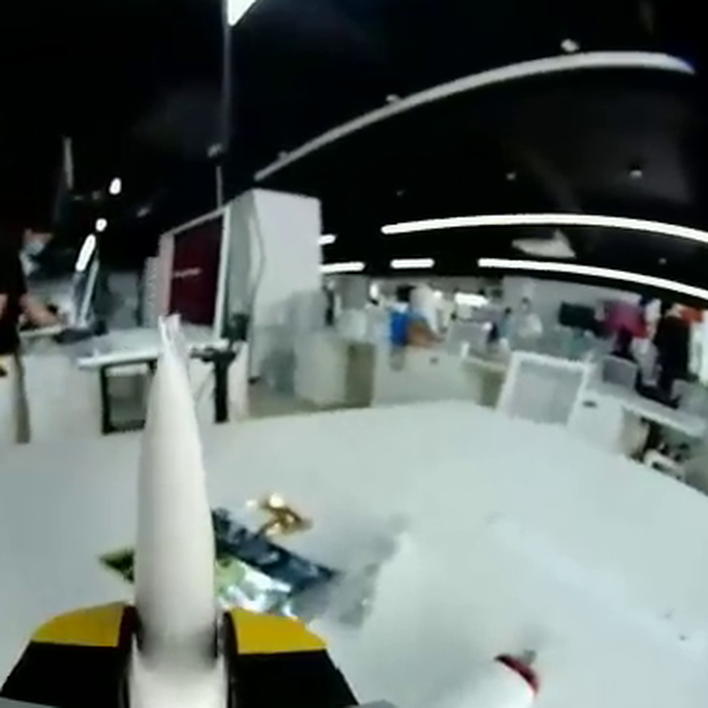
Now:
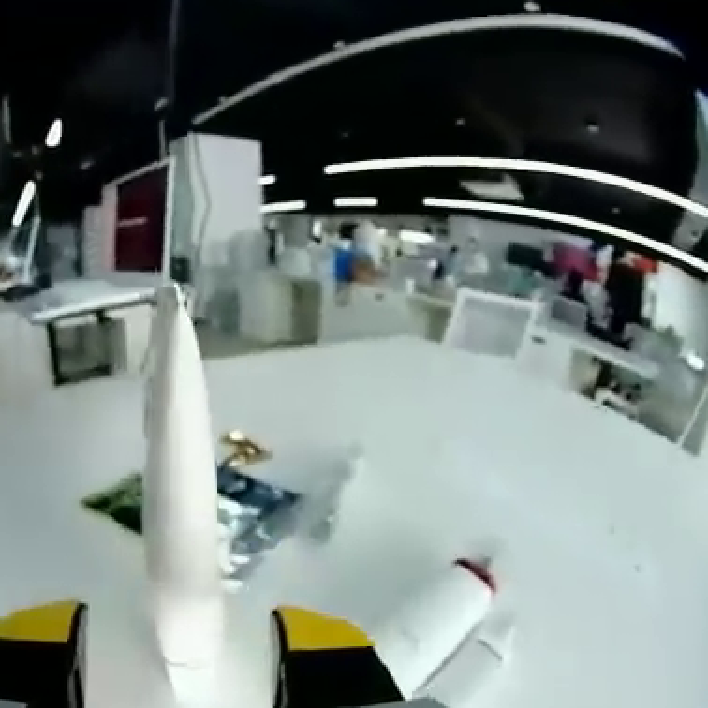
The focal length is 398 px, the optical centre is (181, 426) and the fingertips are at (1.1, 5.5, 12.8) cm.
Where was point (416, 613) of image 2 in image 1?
out of view
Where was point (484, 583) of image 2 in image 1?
[526, 682]
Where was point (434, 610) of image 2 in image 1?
out of view
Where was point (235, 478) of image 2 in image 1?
[268, 549]
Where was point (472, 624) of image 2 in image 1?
out of view
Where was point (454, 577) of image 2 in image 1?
[494, 674]
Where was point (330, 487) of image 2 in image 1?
[369, 565]
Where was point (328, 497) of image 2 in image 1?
[366, 576]
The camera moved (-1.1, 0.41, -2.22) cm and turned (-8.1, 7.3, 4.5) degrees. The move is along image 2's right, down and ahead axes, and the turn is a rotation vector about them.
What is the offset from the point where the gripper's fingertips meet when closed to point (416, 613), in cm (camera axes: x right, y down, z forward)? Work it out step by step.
In image 1: out of view, so can't triangulate
Depth ≈ 16.0 cm
Right of the camera ≈ 12.0 cm
Down from the camera ≈ 9.5 cm
Offset = (right, down, depth) − fingertips = (12.0, 9.5, 16.0) − (1.1, 5.5, 12.8) = (10.9, 4.0, 3.2) cm
If I closed now, would that point be between the fingertips? no
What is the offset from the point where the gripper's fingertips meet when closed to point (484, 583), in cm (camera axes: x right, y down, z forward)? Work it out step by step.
In image 1: (526, 682)
Lens distortion: too large to triangulate
Depth ≈ 16.5 cm
Right of the camera ≈ 17.3 cm
Down from the camera ≈ 9.0 cm
Offset = (right, down, depth) − fingertips = (17.3, 9.0, 16.5) − (1.1, 5.5, 12.8) = (16.2, 3.5, 3.7) cm
If I closed now, would that point be between the fingertips? no
